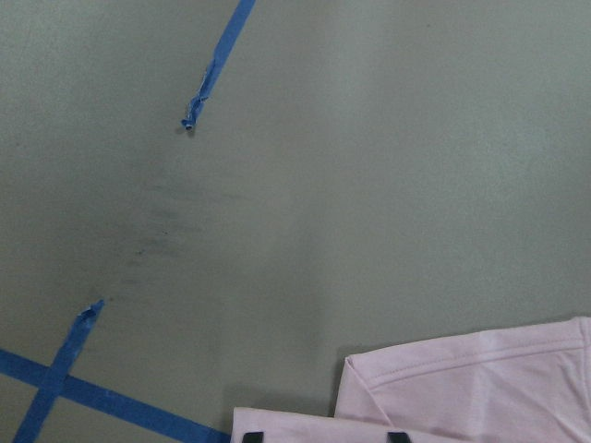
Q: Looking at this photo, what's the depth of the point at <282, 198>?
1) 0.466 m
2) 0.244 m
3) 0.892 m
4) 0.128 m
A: 2
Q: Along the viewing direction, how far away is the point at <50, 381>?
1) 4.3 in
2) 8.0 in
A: 2
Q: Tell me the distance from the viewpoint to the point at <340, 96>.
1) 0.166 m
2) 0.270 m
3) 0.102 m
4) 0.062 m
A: 2
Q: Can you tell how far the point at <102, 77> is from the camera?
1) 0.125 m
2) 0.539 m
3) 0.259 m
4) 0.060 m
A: 3
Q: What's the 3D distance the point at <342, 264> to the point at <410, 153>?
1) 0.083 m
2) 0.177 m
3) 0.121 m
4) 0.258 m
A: 1
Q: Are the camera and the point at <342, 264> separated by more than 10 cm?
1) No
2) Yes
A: 2
